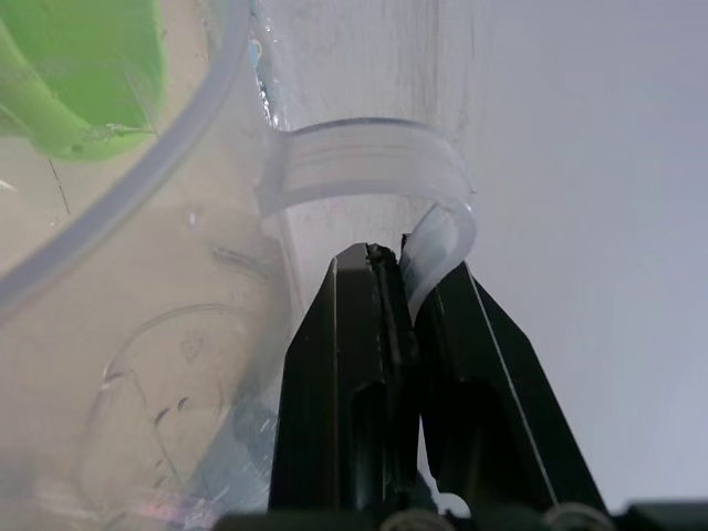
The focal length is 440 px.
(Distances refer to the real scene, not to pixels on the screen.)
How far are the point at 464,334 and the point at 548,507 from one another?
0.024 metres

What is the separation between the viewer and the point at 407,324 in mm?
68

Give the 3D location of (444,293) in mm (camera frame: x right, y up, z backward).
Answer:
(15, -5, -69)

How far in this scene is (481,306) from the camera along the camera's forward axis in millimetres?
67

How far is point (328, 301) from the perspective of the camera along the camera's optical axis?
0.222 feet

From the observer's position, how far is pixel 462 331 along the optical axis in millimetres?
64

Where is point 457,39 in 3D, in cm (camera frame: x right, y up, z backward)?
(12.0, 25.2, -49.1)

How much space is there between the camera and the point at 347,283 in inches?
2.73

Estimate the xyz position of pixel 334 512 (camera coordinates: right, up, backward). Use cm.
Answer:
(-0.2, -3.1, -5.4)

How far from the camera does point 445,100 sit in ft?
1.713

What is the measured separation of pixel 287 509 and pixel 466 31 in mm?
539

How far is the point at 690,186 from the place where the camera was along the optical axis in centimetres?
48.0

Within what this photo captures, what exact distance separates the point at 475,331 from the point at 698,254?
594 mm

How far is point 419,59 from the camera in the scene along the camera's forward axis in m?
0.499

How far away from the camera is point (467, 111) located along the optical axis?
20.62 inches
